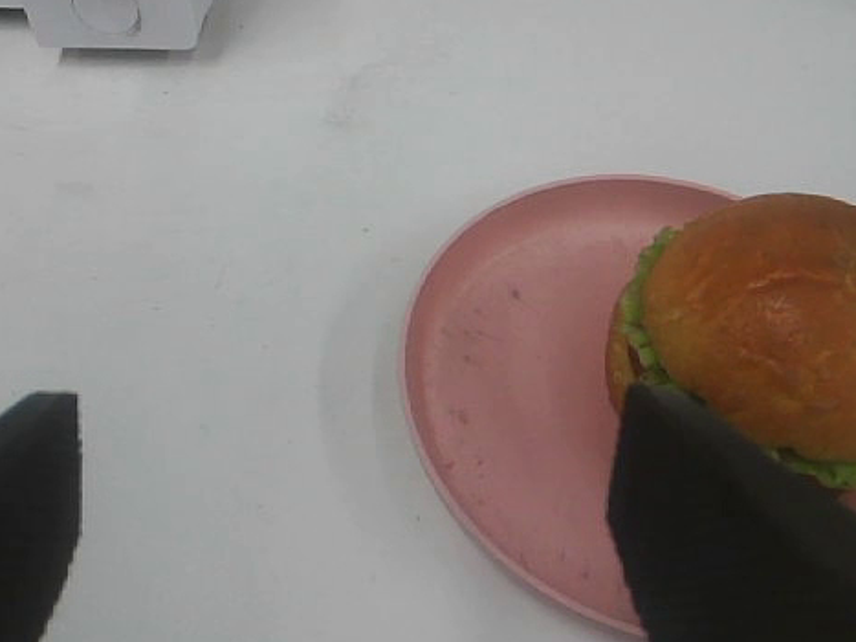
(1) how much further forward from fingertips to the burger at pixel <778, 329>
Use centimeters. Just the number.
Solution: 16
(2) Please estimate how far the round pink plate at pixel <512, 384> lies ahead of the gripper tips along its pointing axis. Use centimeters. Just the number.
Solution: 23
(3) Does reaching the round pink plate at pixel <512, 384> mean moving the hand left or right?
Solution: right
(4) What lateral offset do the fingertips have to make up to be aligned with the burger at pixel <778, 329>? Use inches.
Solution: right by 6
